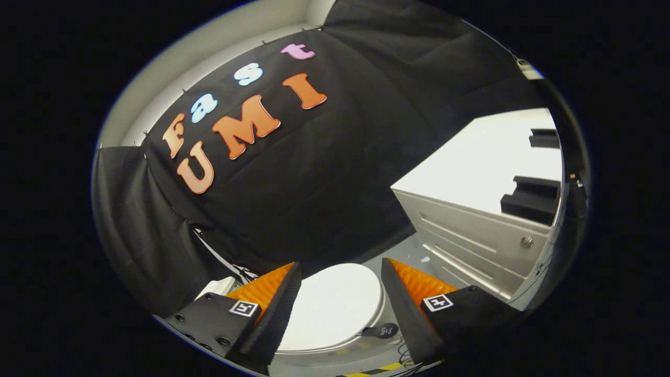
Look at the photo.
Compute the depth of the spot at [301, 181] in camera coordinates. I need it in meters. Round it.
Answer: Roughly 1.08 meters.
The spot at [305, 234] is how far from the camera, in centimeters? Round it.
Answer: Its depth is about 120 centimeters.
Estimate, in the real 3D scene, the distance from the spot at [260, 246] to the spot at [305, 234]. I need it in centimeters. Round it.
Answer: They're about 40 centimeters apart.
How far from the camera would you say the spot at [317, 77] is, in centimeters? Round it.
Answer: That's 91 centimeters.
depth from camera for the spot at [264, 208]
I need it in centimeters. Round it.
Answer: The camera is 108 centimeters from the spot at [264, 208].
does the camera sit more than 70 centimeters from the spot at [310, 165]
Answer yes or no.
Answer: Yes.
